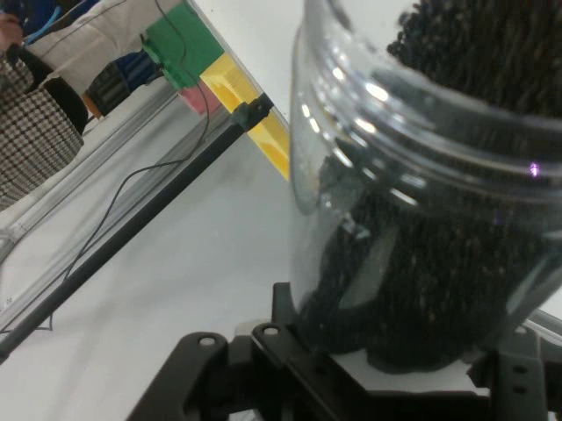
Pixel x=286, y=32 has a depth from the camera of 50.5 cm.
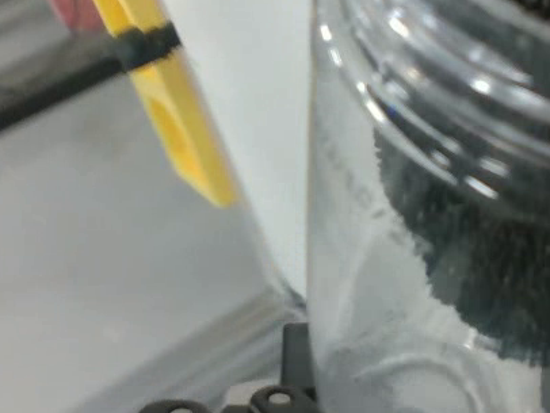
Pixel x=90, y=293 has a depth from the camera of 117.4 cm.
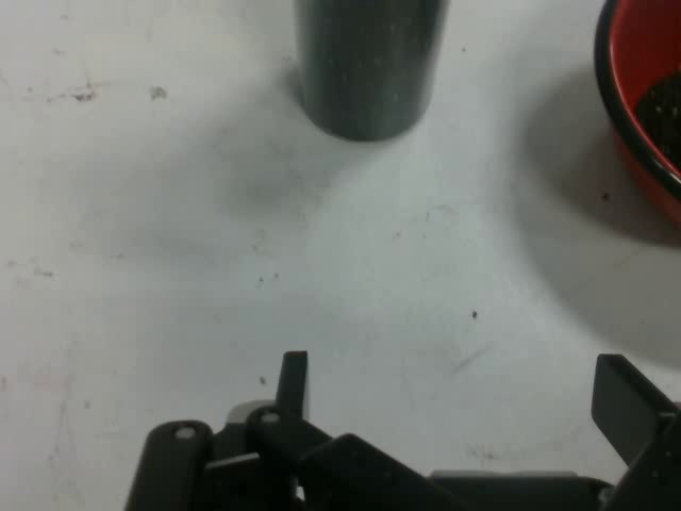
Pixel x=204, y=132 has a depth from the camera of 30.4 cm.
